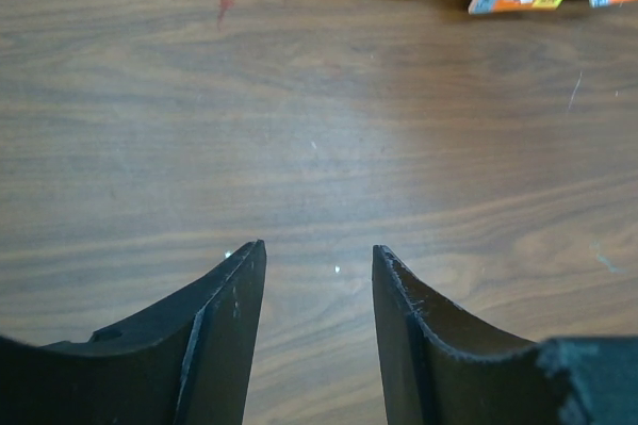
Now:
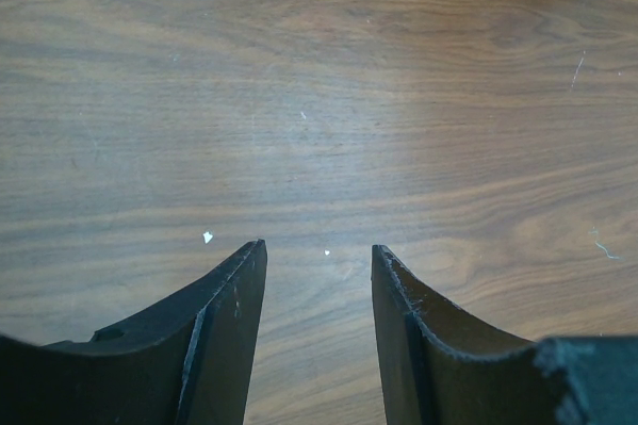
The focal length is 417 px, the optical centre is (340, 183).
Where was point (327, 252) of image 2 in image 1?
[337, 269]
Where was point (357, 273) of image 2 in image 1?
[365, 287]
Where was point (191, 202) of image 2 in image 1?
[214, 226]
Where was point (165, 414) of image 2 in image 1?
on the gripper
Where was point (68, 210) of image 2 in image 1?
[108, 235]
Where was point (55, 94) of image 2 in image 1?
[97, 133]
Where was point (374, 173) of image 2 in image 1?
[380, 195]
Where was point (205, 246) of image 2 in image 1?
hidden
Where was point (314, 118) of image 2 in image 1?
[324, 147]
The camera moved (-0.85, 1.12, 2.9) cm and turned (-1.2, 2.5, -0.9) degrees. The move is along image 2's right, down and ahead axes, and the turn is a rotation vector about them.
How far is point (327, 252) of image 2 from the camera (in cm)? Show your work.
Same point in image 1: (337, 269)
Lens distortion: small
Corrected for the turn = (337, 269) rotated by (1.2, -2.5, 0.9) degrees = (318, 260)
Shift in x = 318 - 327 = -9 px, too small to triangulate
Estimated depth ~ 31.4 cm
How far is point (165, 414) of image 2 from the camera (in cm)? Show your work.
Same point in image 1: it moves with the camera, so can't triangulate
Estimated depth ~ 6.1 cm
